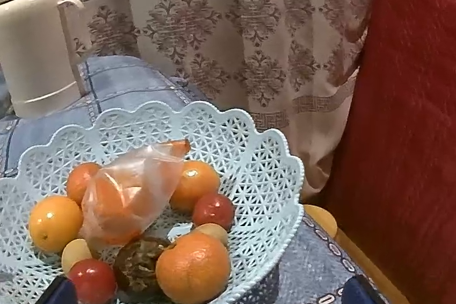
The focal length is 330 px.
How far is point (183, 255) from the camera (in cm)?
16.3
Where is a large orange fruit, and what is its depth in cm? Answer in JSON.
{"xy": [193, 270], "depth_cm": 15.8}
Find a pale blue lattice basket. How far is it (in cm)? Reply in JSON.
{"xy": [256, 166], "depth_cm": 23.8}
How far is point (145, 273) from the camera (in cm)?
18.5
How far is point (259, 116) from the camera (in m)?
0.845
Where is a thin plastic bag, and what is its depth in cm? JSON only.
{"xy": [128, 195], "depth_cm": 19.5}
